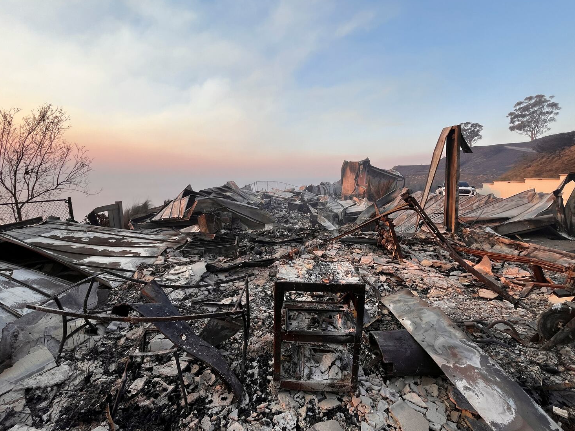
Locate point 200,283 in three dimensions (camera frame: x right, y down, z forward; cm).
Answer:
(-177, 139, 498)

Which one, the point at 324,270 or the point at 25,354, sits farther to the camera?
the point at 324,270

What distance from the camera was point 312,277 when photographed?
527 centimetres

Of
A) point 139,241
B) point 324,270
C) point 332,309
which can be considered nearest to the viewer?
point 332,309

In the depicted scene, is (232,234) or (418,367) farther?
(232,234)

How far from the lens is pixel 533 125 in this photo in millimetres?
36984

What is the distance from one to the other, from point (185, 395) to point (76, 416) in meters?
1.07

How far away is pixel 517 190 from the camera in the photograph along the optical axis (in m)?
19.4

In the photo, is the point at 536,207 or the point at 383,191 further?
the point at 383,191

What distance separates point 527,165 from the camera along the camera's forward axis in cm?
2784

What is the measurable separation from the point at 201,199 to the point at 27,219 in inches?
192

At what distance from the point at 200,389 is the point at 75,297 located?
241 centimetres

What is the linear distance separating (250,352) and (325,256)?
3800mm

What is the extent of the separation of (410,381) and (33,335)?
4.18 meters

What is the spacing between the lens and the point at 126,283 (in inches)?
188

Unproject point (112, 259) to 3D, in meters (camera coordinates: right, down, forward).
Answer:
(-4.20, 1.05, 5.82)

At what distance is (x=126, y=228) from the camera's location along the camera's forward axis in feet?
37.0

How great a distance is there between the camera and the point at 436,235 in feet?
17.4

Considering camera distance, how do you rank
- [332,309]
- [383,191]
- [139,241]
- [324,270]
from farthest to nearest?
[383,191], [139,241], [324,270], [332,309]

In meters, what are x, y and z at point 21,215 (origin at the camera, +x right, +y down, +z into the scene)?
(-10.90, -0.01, 9.92)

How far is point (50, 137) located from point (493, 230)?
724 inches

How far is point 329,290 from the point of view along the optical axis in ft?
7.10

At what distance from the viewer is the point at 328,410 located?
228 centimetres
